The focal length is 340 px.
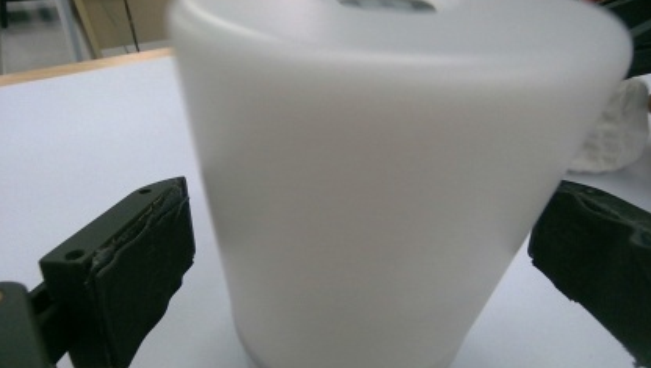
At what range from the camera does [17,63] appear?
2.071m

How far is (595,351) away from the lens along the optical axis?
0.446 feet

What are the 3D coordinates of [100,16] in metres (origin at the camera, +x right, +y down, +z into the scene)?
(-0.860, -0.642, 1.289)

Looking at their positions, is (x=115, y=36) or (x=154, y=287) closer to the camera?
(x=154, y=287)

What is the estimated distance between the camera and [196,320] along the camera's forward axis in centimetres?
14.1

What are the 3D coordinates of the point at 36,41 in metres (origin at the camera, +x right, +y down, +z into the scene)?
(-2.041, -1.008, 2.383)

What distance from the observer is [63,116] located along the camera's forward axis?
262mm

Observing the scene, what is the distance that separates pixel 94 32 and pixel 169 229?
163.2 centimetres

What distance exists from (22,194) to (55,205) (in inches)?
1.01

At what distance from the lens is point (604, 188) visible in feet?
0.703

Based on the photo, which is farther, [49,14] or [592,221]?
[49,14]

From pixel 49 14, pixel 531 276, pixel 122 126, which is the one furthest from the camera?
pixel 49 14

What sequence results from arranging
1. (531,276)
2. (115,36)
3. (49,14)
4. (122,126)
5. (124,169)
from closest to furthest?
(531,276), (124,169), (122,126), (115,36), (49,14)

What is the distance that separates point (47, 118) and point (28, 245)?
140mm

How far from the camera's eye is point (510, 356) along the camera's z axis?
5.26 inches

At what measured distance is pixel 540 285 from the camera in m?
0.159

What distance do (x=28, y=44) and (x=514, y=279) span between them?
320.3cm

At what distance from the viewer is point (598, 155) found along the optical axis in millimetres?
218

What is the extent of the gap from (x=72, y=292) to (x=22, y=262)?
144mm

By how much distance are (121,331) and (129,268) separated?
1.2 cm

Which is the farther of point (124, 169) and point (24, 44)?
point (24, 44)

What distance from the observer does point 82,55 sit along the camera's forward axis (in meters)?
1.410

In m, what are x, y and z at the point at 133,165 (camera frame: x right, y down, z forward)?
(-0.124, -0.012, 0.219)
